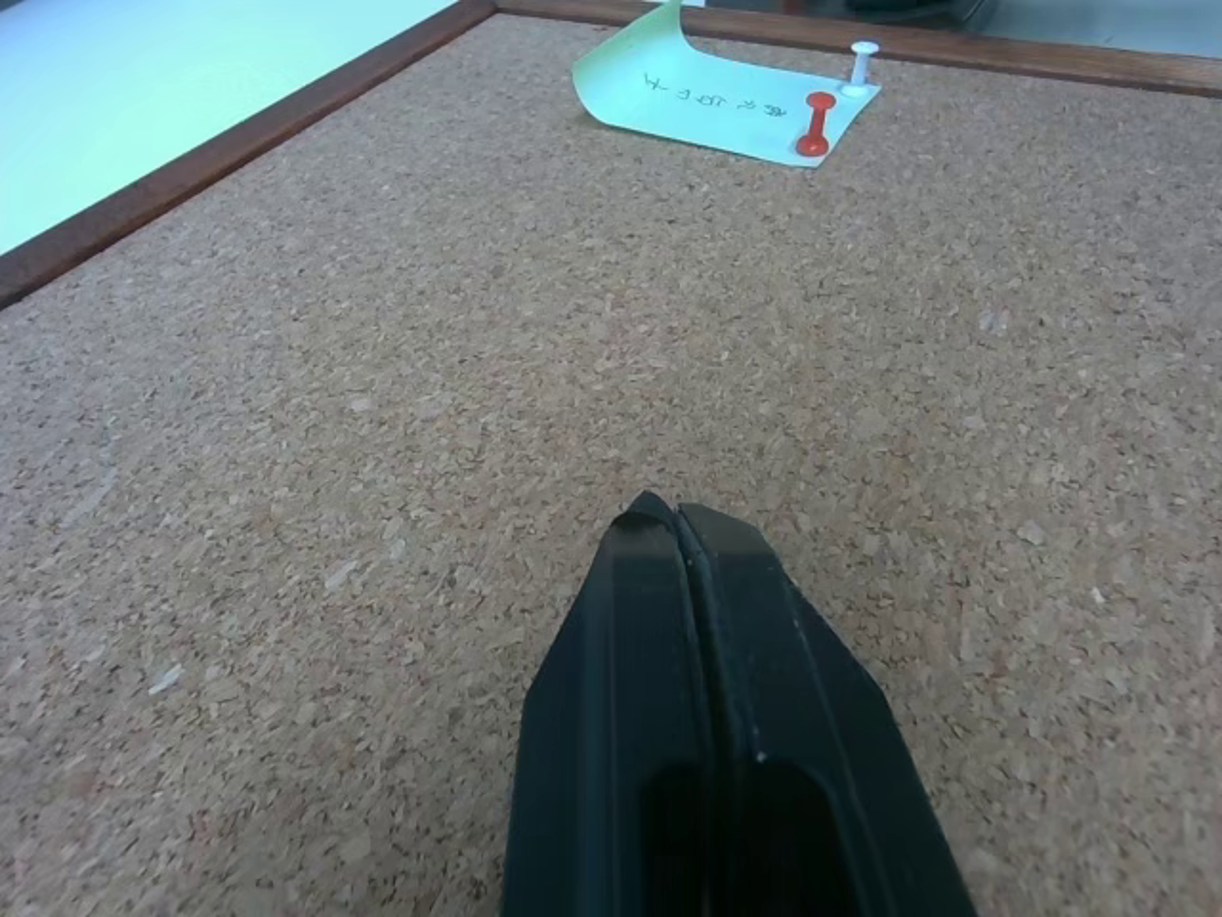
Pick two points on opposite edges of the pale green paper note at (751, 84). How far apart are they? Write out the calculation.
Real size ≈ 7.6 cm
Opposite edges: (591, 49), (862, 109)
Apparent size = √((862 − 591)² + (109 − 49)²) = 278 px
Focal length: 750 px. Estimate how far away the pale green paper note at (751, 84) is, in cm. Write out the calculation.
Depth = focal length × real size ÷ apparent size = 750 × 7.6 ÷ 278 = 20.5 cm
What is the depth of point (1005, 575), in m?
0.101
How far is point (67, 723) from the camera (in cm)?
9.9
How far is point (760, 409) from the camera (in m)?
0.125
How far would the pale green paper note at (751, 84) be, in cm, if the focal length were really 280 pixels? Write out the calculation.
Depth = focal length × real size ÷ apparent size = 280 × 7.6 ÷ 278 = 7.7 cm
